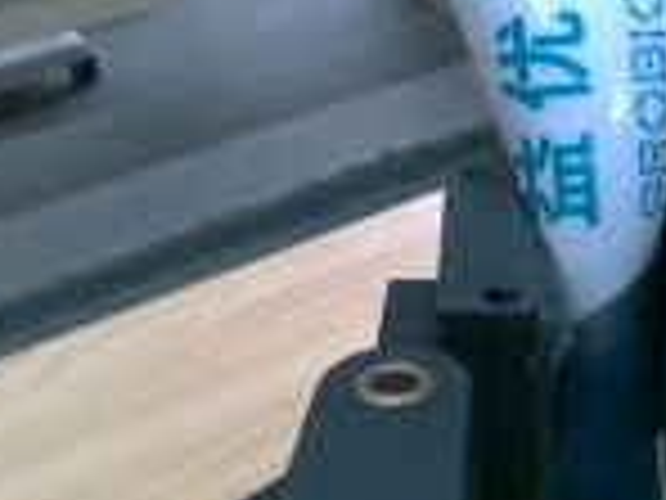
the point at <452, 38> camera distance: 1.9 m
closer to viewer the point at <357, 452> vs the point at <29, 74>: the point at <357, 452>
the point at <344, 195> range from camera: 1.5 m
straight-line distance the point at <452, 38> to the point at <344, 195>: 0.5 m
